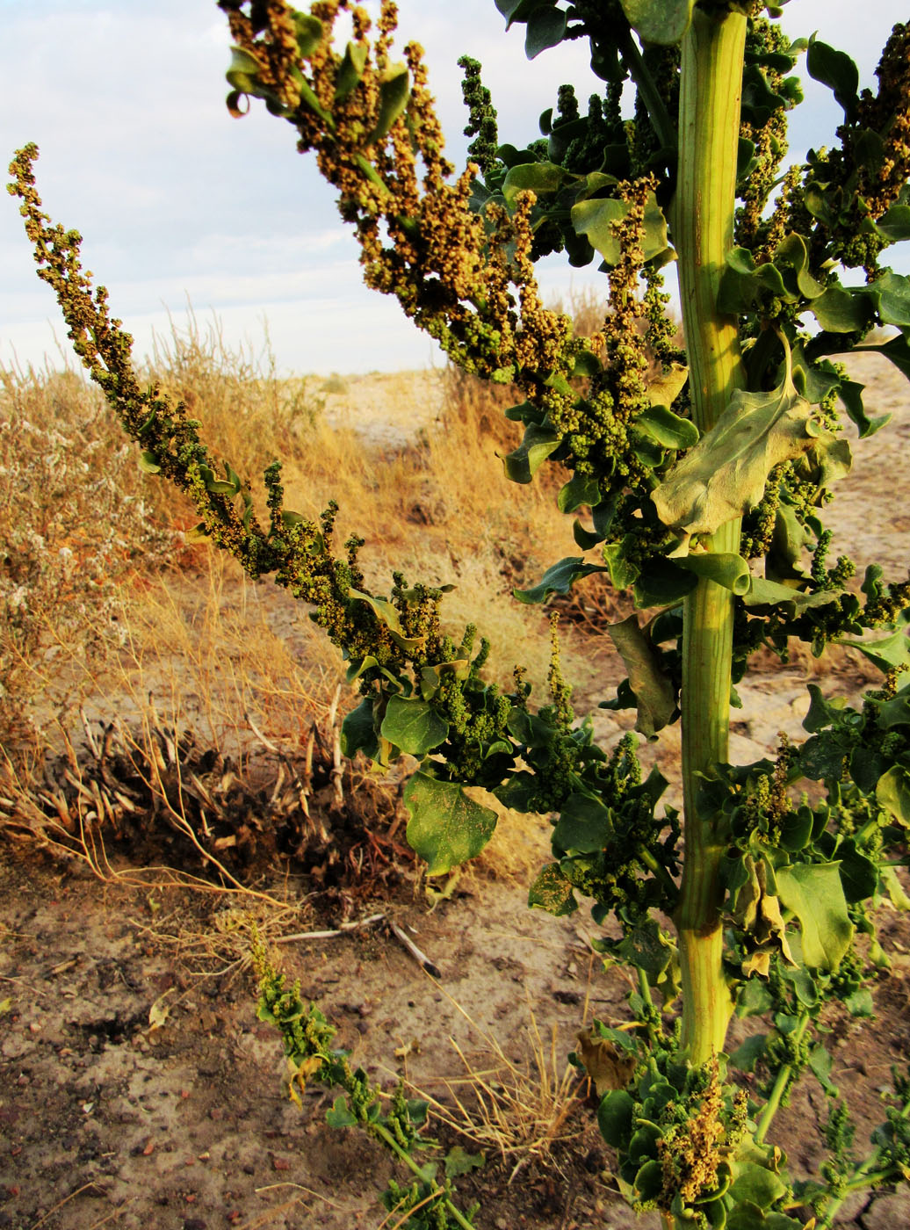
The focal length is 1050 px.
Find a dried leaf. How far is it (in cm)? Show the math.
Pixel: (740, 459)
Edge pixels: (666, 523), (805, 400)
Span in pixels = √((805 − 666)² + (523 − 400)²) = 186 px
Actual span ≈ 6.4 cm
Depth = focal length × actual span ÷ span in pixels = 1050 × 6.4 ÷ 186 = 36.1 cm
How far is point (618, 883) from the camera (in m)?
0.453
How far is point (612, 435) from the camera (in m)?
0.363
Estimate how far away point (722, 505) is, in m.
0.356
